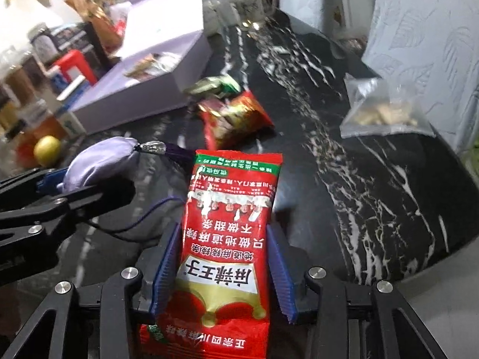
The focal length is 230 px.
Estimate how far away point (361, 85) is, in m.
0.180
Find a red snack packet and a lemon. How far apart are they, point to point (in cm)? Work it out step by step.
Red snack packet: at (244, 116), depth ≈ 21.5 cm
Lemon: at (48, 147), depth ≈ 33.6 cm
Gap across the image ≈ 33.7 cm
Depth gap = 33.6 − 21.5 = 12.1 cm
Straight-line distance = √(gap across the image² + depth gap²) = √(33.7² + 12.1²) = 35.8 cm
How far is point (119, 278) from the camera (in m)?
0.070
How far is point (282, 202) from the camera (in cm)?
16.8
